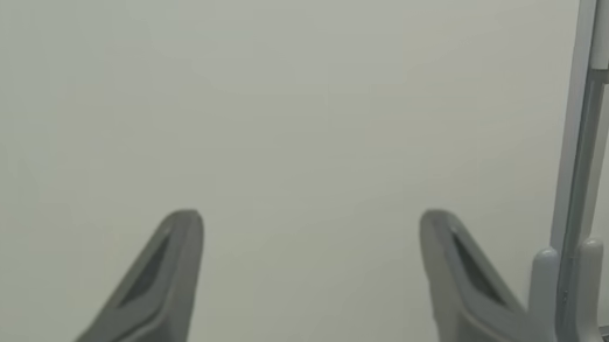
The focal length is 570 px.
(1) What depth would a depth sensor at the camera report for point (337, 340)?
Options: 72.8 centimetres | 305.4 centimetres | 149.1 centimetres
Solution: 72.8 centimetres
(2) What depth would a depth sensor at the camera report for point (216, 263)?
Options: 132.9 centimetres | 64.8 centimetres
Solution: 64.8 centimetres
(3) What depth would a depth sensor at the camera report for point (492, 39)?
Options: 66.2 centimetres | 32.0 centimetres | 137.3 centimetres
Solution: 66.2 centimetres
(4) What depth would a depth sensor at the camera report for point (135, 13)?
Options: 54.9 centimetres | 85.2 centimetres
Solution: 54.9 centimetres
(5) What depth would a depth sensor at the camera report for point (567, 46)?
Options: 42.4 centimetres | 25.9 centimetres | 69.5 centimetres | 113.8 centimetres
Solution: 69.5 centimetres
